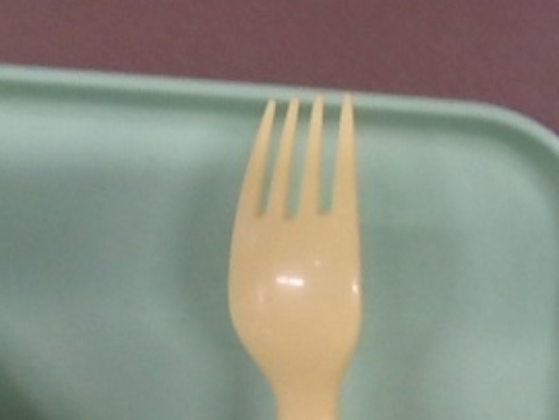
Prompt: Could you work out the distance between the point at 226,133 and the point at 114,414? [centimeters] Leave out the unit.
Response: 6.8

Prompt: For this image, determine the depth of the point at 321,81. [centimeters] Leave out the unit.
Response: 18.0

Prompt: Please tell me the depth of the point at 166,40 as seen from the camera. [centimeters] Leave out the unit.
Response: 18.4

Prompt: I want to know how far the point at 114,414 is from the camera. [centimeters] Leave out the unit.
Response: 18.3

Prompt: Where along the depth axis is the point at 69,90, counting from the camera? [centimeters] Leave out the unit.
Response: 18.0

